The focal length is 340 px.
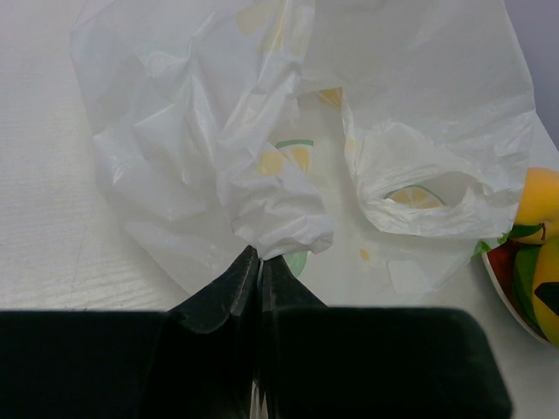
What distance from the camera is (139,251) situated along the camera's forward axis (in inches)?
10.00

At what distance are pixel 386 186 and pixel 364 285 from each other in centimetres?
9.4

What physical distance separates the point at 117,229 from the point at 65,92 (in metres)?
0.127

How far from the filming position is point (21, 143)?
25.1 centimetres

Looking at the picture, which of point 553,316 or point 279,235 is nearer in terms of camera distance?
point 279,235

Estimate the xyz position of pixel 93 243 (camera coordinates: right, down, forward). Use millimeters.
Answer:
(-132, 20, 244)

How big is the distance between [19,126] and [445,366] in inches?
12.51

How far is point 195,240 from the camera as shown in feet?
0.714

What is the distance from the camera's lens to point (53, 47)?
0.956 feet

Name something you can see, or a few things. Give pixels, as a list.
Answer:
- plastic bag (200, 130)

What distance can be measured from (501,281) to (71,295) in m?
0.392

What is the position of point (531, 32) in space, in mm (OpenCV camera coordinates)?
(436, -311, 576)

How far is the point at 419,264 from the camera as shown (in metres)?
0.346

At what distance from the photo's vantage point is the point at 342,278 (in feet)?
1.026

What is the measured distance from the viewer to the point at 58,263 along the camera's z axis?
0.757ft

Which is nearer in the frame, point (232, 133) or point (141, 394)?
point (141, 394)

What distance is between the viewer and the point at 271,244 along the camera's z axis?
0.415 ft

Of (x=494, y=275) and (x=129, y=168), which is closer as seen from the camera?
(x=129, y=168)
